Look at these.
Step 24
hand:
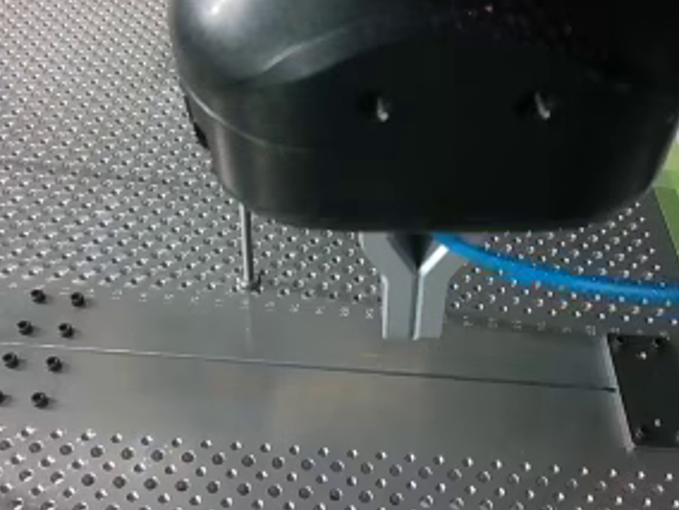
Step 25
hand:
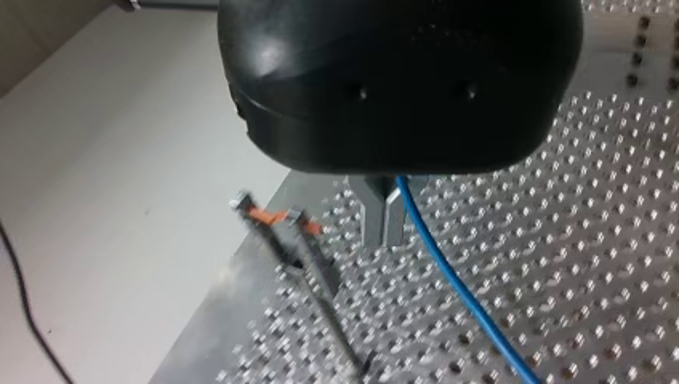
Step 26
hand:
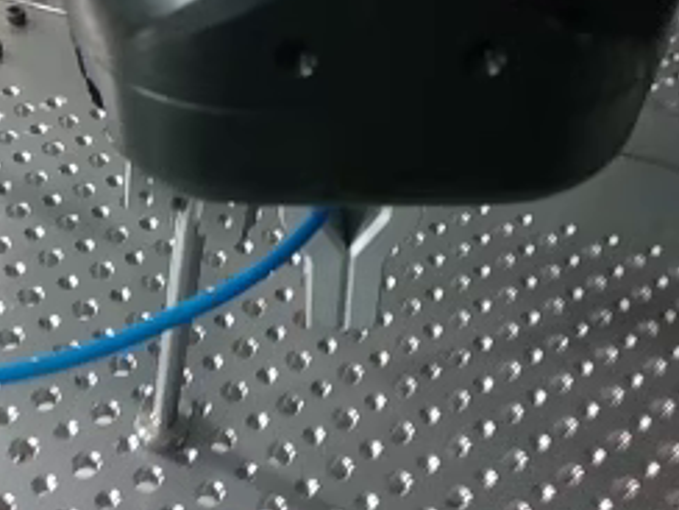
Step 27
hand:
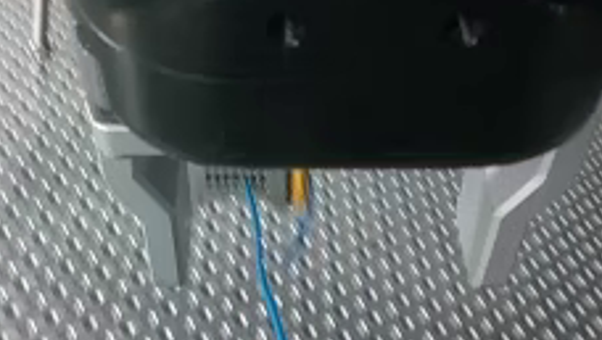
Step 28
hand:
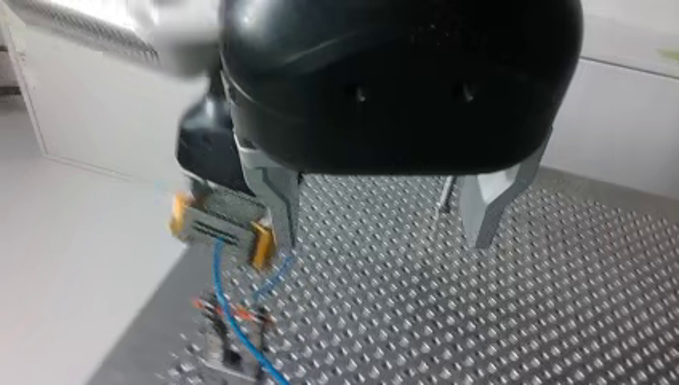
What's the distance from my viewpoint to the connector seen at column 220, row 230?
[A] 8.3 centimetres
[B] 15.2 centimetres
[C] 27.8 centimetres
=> [C] 27.8 centimetres
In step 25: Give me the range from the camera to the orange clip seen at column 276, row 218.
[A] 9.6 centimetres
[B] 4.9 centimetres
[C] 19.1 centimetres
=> [C] 19.1 centimetres
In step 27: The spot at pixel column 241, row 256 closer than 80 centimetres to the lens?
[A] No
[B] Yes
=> [B] Yes
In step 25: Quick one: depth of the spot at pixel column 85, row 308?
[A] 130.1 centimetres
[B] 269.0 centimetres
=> [A] 130.1 centimetres
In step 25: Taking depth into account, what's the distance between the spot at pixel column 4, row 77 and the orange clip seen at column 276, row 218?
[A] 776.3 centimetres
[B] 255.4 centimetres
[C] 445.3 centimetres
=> [B] 255.4 centimetres
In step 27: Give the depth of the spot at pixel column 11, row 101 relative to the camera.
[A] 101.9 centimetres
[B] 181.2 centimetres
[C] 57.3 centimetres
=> [C] 57.3 centimetres
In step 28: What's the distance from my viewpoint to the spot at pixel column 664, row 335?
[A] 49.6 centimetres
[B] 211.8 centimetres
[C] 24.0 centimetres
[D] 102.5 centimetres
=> [A] 49.6 centimetres
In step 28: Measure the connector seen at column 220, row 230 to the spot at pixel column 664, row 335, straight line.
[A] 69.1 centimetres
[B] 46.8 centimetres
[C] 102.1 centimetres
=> [B] 46.8 centimetres
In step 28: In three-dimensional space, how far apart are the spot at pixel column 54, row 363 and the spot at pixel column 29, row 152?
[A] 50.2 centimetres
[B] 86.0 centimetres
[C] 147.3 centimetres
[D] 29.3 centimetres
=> [B] 86.0 centimetres
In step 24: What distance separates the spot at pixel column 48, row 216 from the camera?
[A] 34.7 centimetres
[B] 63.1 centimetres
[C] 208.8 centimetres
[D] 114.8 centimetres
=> [B] 63.1 centimetres
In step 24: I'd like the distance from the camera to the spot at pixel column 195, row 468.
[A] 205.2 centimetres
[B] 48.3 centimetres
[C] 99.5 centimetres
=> [B] 48.3 centimetres
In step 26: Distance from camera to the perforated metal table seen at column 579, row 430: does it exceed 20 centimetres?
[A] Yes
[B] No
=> [A] Yes
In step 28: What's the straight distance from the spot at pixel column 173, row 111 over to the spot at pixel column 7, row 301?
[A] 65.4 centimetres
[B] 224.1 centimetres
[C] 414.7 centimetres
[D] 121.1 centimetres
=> [A] 65.4 centimetres
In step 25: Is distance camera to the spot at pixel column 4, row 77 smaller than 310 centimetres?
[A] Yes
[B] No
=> [A] Yes
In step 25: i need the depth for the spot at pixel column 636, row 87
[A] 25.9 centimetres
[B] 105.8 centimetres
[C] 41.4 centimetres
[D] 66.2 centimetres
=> [C] 41.4 centimetres
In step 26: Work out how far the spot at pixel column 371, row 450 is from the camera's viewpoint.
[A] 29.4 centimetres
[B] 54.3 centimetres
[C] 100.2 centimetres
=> [A] 29.4 centimetres
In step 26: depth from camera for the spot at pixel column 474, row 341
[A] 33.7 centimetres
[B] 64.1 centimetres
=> [A] 33.7 centimetres
